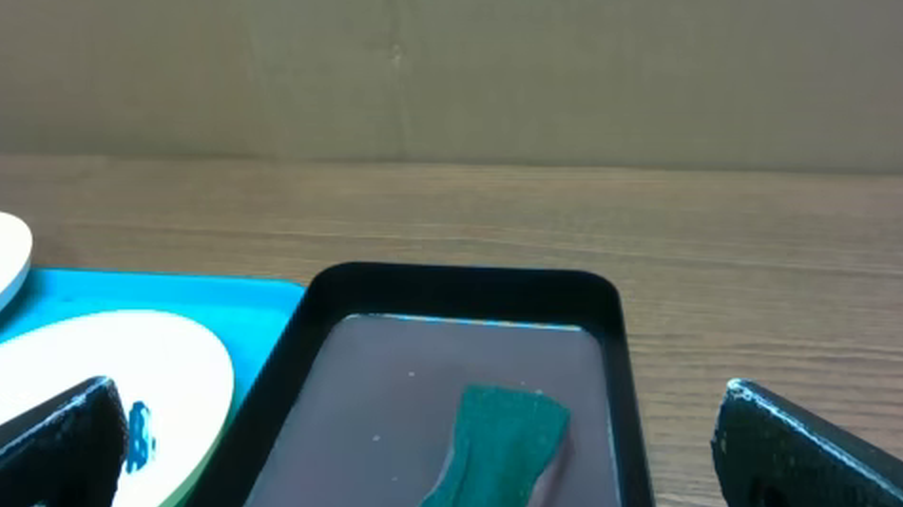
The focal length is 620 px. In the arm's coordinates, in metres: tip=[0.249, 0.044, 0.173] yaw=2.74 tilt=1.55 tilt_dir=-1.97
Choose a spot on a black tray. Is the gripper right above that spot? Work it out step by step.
Black tray: pixel (297, 462)
Spot straight below the gripper: below the image
Gap right in the image ≈ -0.072 m
Gap up in the image ≈ 0.143 m
Image right, in the arm's axes = (cos(yaw), sin(yaw)) = (cos(2.74), sin(2.74)) = (-0.920, 0.391)
Image up, in the arm's axes = (-sin(yaw), cos(yaw)) = (-0.391, -0.920)
Move = gap right · image right + gap up · image up = -0.072 · (-0.920, 0.391) + 0.143 · (-0.391, -0.920) = (0.010, -0.160) m
Goal = tip + move = (0.249, 0.044) + (0.010, -0.160) = (0.259, -0.116) m
Length of the move = √(0.010² + (-0.160)²) = 0.160 m
Lined up (within 0.02 m)? 0.160 ≥ 0.02, so no
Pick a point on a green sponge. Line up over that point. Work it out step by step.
Green sponge: pixel (487, 494)
Spot straight below the gripper: below the image
Gap right in the image ≈ 0.018 m
Gap up in the image ≈ 0.103 m
Image right, in the arm's axes = (cos(yaw), sin(yaw)) = (cos(2.74), sin(2.74)) = (-0.920, 0.391)
Image up, in the arm's axes = (-sin(yaw), cos(yaw)) = (-0.391, -0.920)
Move = gap right · image right + gap up · image up = 0.018 · (-0.920, 0.391) + 0.103 · (-0.391, -0.920) = (-0.057, -0.088) m
Goal = tip + move = (0.249, 0.044) + (-0.057, -0.088) = (0.192, -0.044) m
Length of the move = √((-0.057)² + (-0.088)²) = 0.105 m
Lined up to begin with (within 0.02 m)? 0.105 ≥ 0.02, so no
